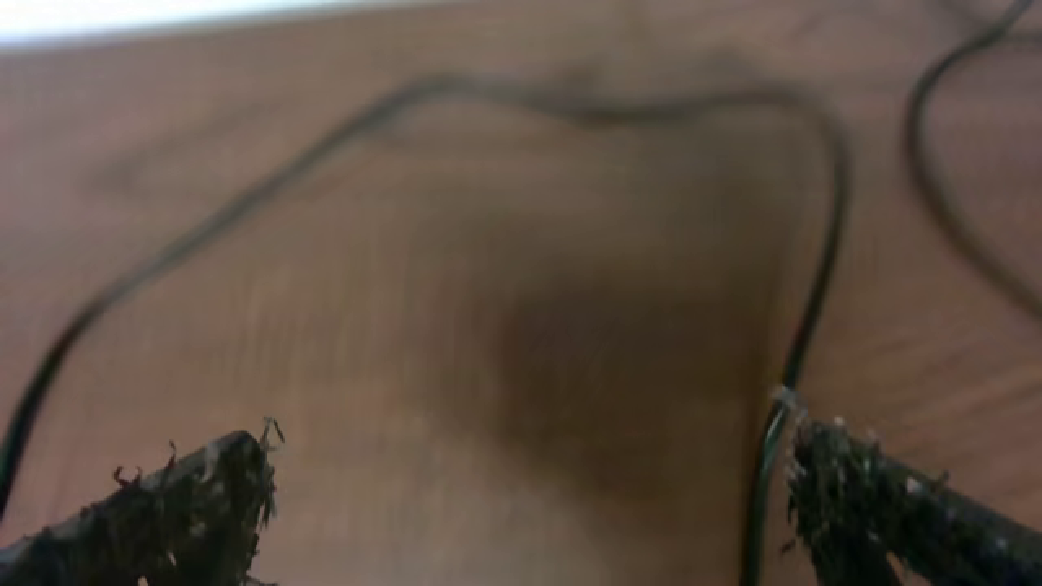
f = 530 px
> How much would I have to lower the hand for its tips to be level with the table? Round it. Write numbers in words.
Ten centimetres.
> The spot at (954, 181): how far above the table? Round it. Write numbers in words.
Zero centimetres.
